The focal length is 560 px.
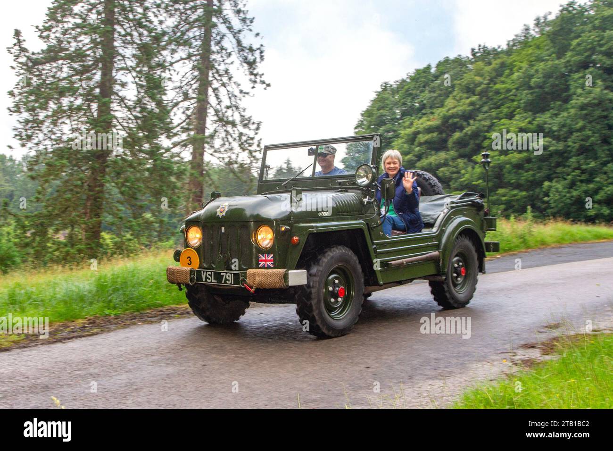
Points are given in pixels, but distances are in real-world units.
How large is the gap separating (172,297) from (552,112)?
103 feet

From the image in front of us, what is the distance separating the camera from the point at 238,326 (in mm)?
6941

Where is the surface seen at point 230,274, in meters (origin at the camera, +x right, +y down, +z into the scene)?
(-0.80, 0.52, 5.91)

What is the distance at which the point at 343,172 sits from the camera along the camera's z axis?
719 centimetres

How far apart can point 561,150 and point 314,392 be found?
107ft

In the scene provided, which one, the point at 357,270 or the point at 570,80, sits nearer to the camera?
the point at 357,270

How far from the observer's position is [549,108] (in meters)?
35.2

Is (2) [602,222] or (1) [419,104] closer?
(2) [602,222]

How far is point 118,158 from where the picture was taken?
15.7m

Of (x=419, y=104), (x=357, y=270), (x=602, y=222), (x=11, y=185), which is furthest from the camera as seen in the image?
(x=419, y=104)

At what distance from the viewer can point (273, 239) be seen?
18.8 ft

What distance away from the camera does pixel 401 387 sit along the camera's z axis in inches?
172

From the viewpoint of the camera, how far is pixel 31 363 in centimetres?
536

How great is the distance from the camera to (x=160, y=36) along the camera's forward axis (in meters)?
16.5

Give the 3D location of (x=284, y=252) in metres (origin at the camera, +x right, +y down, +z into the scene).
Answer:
(-0.23, 0.28, 5.77)

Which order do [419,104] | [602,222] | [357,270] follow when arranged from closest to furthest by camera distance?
[357,270]
[602,222]
[419,104]

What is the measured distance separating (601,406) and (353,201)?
3559mm

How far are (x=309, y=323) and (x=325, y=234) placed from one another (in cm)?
103

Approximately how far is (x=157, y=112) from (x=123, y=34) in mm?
2312

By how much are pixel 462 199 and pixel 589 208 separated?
85.1ft

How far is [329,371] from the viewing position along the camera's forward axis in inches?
191

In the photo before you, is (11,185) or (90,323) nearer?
(90,323)

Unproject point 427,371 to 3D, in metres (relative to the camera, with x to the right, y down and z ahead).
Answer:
(1.04, 1.25, 4.82)
